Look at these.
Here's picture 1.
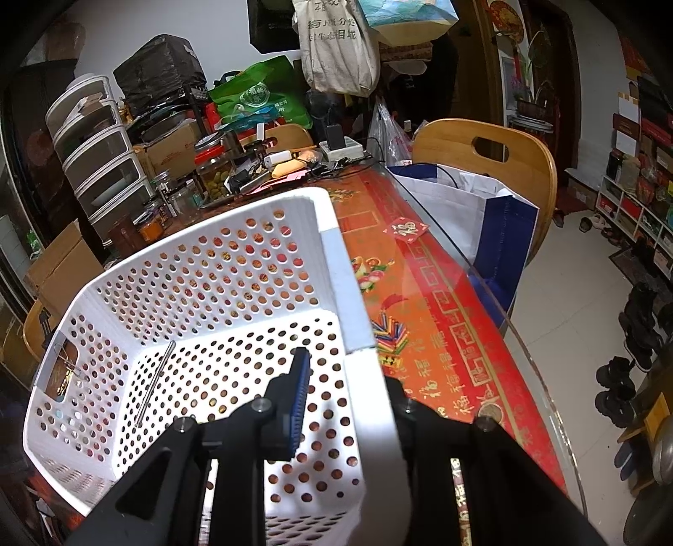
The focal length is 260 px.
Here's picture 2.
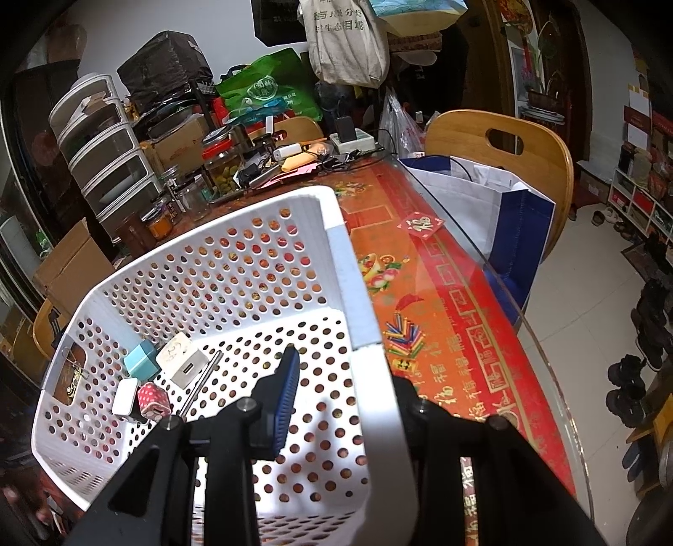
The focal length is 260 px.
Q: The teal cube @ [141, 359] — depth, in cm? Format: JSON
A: {"estimate_cm": 22.3}
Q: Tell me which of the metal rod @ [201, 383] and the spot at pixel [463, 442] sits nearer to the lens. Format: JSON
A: {"estimate": "spot at pixel [463, 442]"}
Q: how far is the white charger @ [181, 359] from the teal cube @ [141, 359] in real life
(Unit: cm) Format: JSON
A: {"estimate_cm": 6.5}
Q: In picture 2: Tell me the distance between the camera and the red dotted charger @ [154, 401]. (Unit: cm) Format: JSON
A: {"estimate_cm": 18.7}
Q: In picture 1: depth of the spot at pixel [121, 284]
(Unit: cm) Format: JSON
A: {"estimate_cm": 20.9}
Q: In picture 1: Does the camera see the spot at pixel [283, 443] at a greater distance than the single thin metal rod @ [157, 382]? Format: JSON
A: {"estimate": false}
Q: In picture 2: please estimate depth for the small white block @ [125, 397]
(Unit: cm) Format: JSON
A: {"estimate_cm": 19.0}
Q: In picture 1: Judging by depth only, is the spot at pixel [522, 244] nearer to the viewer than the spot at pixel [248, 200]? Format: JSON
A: {"estimate": true}
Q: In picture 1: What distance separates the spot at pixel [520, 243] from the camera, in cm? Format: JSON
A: {"estimate_cm": 38.6}
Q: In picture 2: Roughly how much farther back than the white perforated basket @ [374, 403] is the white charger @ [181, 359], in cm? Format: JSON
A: {"estimate_cm": 15.3}
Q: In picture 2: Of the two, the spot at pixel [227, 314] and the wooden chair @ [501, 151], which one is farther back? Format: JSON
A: {"estimate": "wooden chair @ [501, 151]"}
